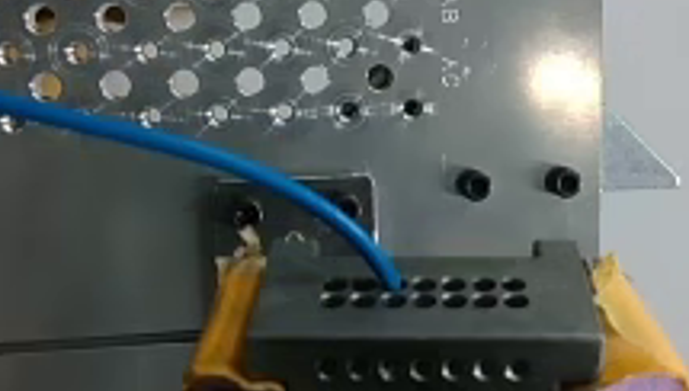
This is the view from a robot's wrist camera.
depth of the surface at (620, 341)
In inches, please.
Around 4.5 in.

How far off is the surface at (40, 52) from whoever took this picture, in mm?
Around 292 mm.

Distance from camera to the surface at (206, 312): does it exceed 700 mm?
No.

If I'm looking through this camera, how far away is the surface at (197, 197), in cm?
Around 30.3 cm.

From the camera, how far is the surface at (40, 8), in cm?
Around 29.0 cm.

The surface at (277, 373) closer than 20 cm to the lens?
Yes.

